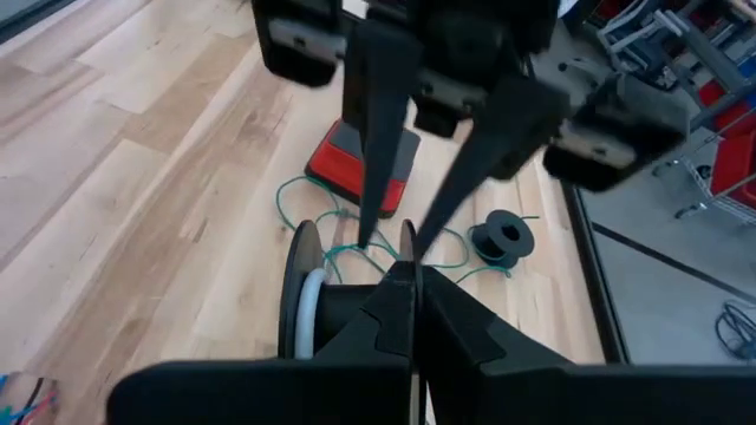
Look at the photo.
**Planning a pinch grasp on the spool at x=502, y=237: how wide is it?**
To fit around the spool at x=502, y=237, the fingers should spread 7.0 centimeters.

